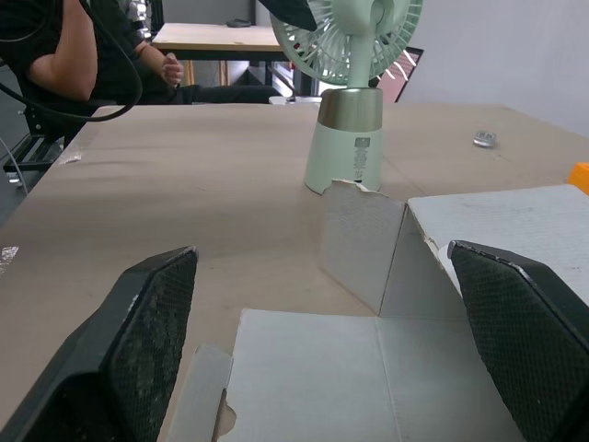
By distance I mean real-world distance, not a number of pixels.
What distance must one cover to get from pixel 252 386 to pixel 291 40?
277 mm

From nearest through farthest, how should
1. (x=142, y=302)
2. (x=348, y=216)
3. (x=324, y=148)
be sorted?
1. (x=142, y=302)
2. (x=348, y=216)
3. (x=324, y=148)

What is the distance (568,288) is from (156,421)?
84 mm

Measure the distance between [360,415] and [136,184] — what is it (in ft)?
0.99

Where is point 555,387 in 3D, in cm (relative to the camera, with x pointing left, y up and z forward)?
(-4.6, -2.8, 6.2)

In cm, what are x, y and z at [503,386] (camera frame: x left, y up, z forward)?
(-4.5, -3.5, 7.6)

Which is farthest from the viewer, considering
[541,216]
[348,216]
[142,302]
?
[348,216]

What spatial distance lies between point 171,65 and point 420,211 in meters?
1.10

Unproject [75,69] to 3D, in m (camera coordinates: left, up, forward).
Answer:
(0.520, 0.367, 0.846)

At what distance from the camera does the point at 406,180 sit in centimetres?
40.0

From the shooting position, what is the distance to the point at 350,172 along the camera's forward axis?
13.62 inches

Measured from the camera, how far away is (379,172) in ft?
1.20

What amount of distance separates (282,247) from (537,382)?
225 mm

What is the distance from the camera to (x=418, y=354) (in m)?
0.20

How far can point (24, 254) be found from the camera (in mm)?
260

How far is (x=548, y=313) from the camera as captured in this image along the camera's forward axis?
0.06 m

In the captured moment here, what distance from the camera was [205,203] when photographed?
0.34m

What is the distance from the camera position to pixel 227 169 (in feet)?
1.32

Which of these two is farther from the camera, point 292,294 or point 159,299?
point 292,294

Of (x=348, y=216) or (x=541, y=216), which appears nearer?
(x=541, y=216)

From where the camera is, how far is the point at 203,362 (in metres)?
0.19

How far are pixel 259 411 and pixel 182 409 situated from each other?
0.119 feet

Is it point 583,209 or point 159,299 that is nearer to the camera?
point 159,299
